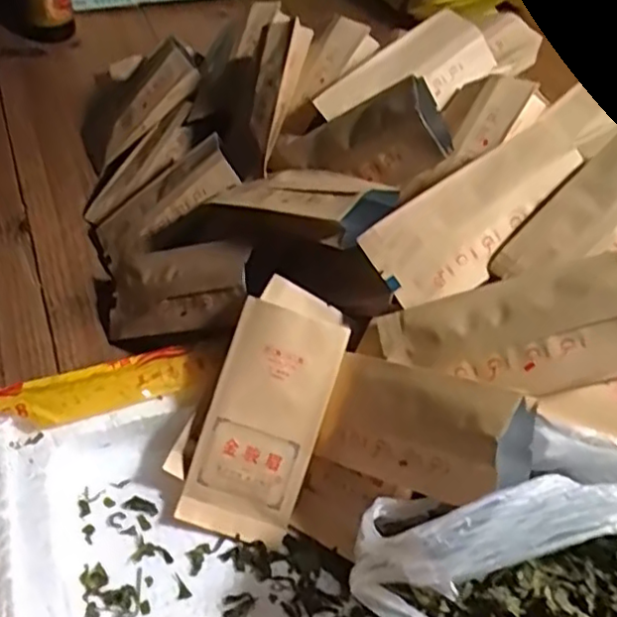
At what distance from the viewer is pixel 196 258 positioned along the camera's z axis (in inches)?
14.83

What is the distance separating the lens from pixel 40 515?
291mm

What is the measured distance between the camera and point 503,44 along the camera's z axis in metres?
0.45

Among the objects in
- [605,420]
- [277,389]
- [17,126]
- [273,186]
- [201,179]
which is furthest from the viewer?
[17,126]

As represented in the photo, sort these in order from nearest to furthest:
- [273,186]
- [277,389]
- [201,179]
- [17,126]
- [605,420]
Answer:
[605,420]
[277,389]
[273,186]
[201,179]
[17,126]

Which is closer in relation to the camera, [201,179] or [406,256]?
[406,256]

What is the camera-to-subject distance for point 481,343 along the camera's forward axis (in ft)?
0.95

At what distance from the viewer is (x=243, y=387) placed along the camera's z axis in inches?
12.27

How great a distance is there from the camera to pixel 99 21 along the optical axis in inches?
26.58

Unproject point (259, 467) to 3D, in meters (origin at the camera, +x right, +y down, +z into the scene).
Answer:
(-0.023, 0.075, 0.310)

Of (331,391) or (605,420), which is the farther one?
(331,391)

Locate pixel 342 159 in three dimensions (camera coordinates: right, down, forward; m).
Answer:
(0.020, -0.086, 0.377)

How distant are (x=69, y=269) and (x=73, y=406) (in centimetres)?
15.4

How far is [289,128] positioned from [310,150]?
0.03m

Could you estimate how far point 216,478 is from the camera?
12.19 inches

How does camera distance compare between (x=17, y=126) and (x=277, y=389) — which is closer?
(x=277, y=389)

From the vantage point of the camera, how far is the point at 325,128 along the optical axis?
382mm

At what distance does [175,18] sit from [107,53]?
0.09m

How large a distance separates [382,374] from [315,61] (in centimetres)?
23.4

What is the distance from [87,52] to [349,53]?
1.146ft

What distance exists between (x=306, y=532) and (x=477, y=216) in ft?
0.57

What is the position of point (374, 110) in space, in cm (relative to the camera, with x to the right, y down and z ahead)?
(3.6, -10.9, 36.3)

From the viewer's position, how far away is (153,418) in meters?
0.33
